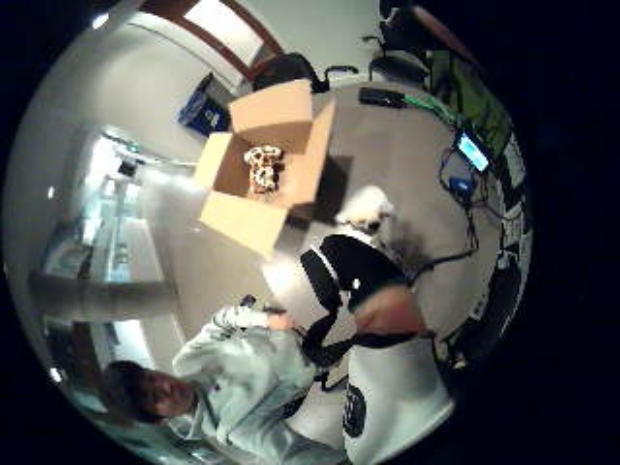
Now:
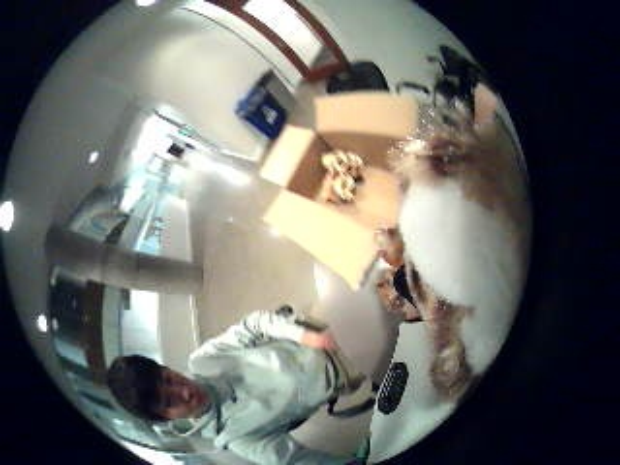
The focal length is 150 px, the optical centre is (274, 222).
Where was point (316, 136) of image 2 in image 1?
[234, 136]
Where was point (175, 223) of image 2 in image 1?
[139, 245]
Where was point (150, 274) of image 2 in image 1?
[127, 302]
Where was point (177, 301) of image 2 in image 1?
[159, 324]
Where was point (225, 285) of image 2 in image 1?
[201, 295]
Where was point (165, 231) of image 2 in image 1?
[131, 255]
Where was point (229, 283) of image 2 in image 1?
[204, 293]
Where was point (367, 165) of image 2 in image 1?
[285, 152]
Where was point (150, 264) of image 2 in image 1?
[123, 292]
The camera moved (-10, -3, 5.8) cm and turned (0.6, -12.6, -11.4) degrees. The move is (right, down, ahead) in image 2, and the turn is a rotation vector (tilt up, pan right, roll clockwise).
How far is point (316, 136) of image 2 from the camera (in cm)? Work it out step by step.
Same point in image 1: (234, 136)
Lens distortion: too large to triangulate
Depth by eye ≈ 39.9 cm
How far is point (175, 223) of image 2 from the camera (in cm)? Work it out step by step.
Same point in image 1: (139, 245)
Lens distortion: too large to triangulate
Depth by eye ≈ 334.6 cm
